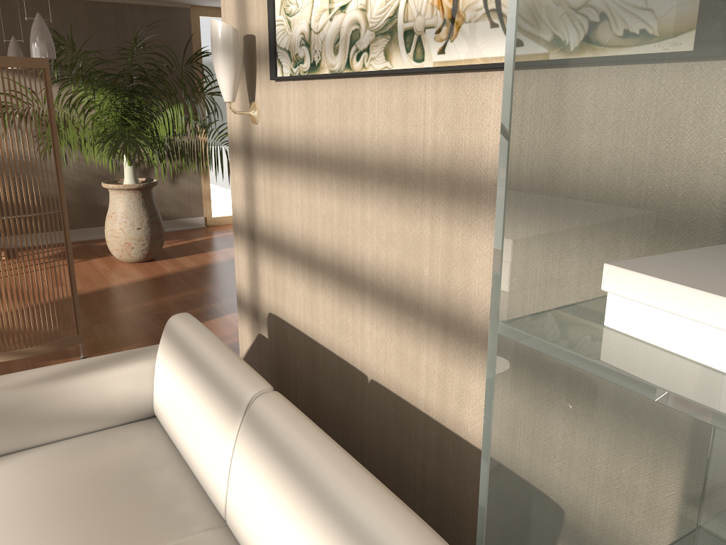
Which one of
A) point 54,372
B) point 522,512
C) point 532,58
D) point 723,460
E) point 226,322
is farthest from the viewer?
point 226,322

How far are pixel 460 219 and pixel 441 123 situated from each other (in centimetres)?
23

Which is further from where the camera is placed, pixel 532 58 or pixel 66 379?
pixel 66 379

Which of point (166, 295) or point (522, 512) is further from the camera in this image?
point (166, 295)

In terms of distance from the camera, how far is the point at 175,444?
1949 millimetres

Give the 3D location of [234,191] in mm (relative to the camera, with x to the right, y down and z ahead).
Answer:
(-536, -338, 2621)

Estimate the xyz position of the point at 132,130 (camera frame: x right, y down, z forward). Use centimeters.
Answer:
(-191, -117, 520)

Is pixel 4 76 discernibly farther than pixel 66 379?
Yes

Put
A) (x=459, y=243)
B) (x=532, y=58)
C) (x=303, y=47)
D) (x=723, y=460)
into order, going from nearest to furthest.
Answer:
(x=532, y=58)
(x=723, y=460)
(x=459, y=243)
(x=303, y=47)

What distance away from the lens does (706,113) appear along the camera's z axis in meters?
0.56

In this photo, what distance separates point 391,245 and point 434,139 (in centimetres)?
34

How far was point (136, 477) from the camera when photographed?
70.9 inches

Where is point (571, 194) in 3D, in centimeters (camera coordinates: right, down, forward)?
(16, -6, 48)

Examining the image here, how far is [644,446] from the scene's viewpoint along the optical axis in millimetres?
630

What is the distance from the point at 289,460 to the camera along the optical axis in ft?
4.46

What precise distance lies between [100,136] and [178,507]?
462 centimetres

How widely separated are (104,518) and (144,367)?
0.61m

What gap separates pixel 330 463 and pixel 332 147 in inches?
38.5

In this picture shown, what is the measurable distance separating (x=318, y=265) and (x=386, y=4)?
0.85 meters

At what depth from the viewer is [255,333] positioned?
2.65 m

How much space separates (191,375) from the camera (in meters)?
1.87

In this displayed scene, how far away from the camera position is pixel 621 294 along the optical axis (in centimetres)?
44

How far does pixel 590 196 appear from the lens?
50 centimetres
